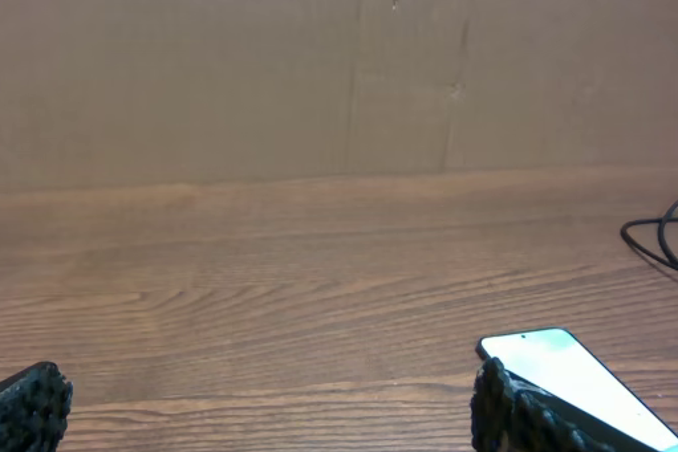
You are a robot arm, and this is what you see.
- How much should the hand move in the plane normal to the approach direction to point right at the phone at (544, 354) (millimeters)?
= 199 to the right / 147 down
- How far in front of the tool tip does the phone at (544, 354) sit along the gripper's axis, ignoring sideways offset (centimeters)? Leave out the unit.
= 17.4
